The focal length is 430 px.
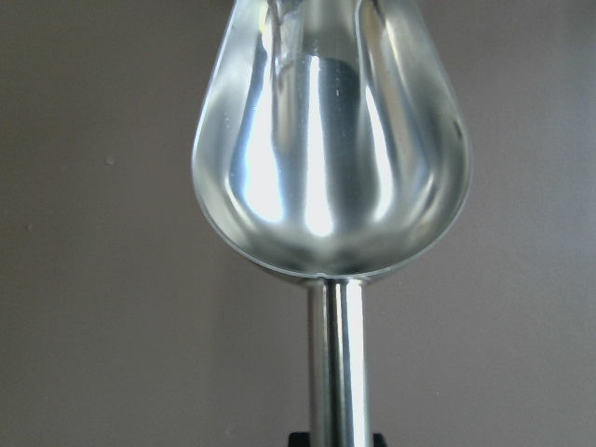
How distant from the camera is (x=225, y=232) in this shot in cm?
15.8

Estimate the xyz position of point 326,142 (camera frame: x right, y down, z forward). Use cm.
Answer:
(1.1, -3.4, 18.0)

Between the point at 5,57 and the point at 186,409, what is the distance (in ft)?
1.019

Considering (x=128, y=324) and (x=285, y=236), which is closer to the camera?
(x=285, y=236)

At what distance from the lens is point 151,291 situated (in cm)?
34.1

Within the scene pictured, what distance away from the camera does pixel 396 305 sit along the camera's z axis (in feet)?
1.141

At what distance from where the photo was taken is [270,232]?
0.532 ft

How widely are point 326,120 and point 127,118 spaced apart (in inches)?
8.43

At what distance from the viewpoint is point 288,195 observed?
0.172 meters

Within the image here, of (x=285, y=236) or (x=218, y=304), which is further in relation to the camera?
(x=218, y=304)

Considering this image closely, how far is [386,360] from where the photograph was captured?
34.9 cm

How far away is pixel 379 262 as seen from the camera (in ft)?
0.540

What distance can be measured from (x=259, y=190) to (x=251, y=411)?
0.244m

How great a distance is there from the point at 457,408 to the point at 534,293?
0.112m

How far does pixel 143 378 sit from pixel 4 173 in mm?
195

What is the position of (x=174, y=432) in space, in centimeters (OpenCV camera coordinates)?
(-10.0, 17.0, 34.7)

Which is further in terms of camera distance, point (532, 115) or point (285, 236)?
point (532, 115)

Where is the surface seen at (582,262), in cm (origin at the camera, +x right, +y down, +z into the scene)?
(23.1, 3.3, 35.0)

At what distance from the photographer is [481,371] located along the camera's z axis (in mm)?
352

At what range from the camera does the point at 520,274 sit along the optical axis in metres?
0.349

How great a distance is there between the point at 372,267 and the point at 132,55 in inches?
10.83
